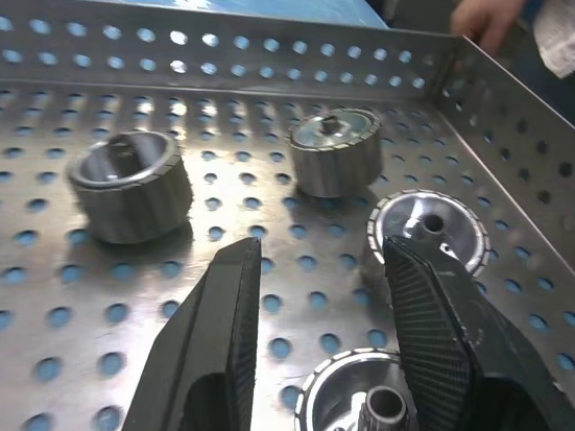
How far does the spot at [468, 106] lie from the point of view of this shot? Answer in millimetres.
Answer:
218
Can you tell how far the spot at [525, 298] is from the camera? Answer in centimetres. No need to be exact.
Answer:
15
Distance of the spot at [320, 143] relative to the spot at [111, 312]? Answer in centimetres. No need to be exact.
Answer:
9
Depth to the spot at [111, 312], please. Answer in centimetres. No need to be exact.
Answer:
12
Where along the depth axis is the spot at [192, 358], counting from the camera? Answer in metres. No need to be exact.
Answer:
0.06
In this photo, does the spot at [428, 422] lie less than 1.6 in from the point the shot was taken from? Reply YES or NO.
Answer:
NO
